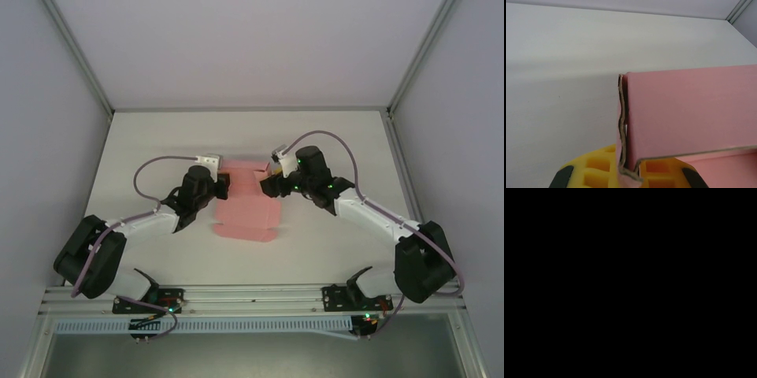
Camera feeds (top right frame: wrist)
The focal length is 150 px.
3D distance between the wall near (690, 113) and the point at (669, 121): 1.2cm
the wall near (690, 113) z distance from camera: 7.4cm
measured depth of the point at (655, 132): 6.7cm
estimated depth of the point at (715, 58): 41.8cm
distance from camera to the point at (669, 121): 7.1cm
